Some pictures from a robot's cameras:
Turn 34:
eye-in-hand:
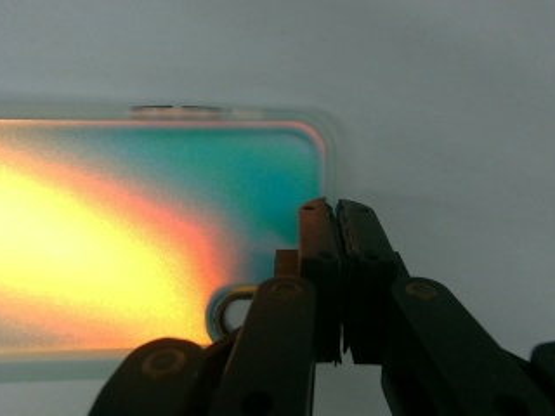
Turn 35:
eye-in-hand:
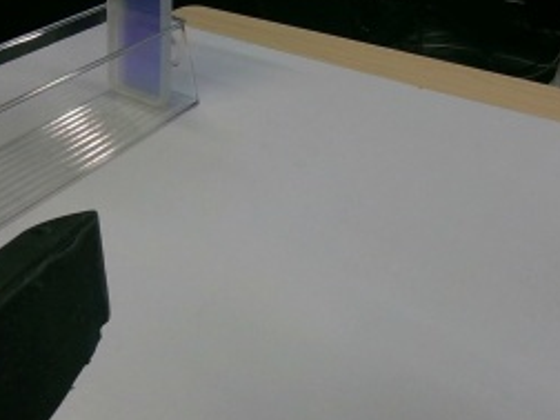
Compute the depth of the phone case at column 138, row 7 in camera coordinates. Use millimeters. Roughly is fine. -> 390 mm
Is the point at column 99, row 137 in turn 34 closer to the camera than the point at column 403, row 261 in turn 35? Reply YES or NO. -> YES
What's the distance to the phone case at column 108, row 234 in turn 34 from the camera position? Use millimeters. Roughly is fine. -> 112 mm
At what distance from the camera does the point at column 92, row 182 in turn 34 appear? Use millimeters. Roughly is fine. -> 110 mm
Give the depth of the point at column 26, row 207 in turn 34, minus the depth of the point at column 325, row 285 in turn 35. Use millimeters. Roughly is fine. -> -150 mm
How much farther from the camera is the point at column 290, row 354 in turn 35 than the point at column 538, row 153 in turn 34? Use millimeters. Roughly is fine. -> 124 mm
